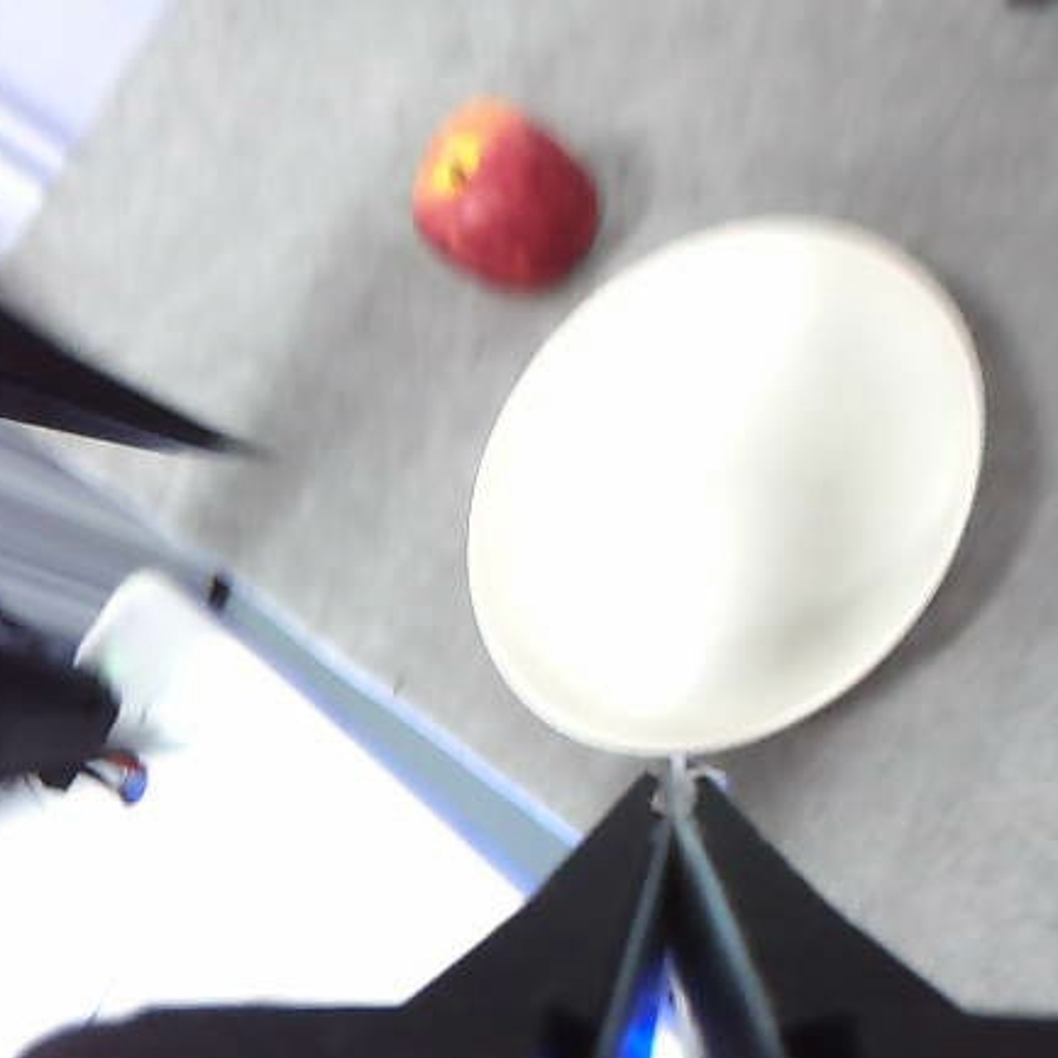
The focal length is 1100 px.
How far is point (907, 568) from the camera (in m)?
0.360
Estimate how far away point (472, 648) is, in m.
0.445
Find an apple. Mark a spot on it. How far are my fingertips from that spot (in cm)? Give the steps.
Where the fingertips would meet: at (685, 795), depth ≈ 13.4 cm
Apple: at (502, 196), depth ≈ 44.3 cm
Forward = object depth - fingertip depth = 44.3 - 13.4 = 30.9 cm
Right of the fingertips ≈ -7.4 cm
Down from the fingertips ≈ -18.1 cm
Straight-line distance = √(forward² + right² + down²) = √(30.9² + (-7.4)² + (-18.1)²) = 36.6 cm
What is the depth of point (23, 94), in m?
1.316
